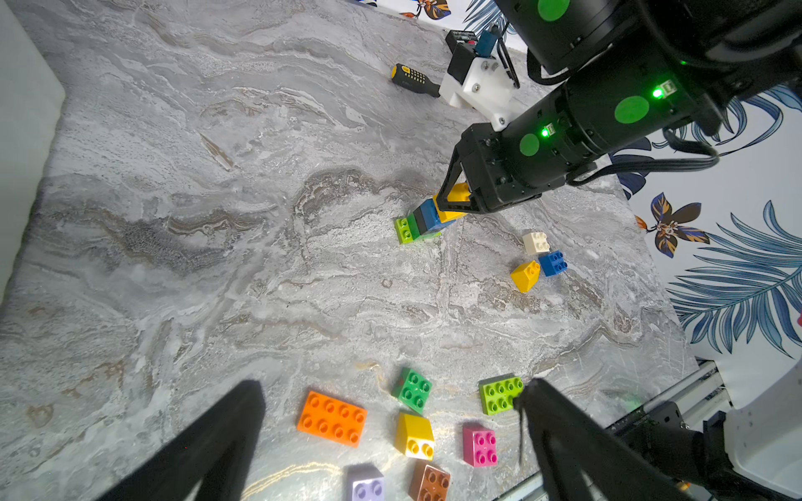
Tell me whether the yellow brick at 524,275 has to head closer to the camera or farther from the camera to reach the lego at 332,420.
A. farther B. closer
B
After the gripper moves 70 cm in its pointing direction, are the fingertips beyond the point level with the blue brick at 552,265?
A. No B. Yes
B
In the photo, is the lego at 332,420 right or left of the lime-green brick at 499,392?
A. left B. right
A
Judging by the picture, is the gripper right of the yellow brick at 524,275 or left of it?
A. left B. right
A
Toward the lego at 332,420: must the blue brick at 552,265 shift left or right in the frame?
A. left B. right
A
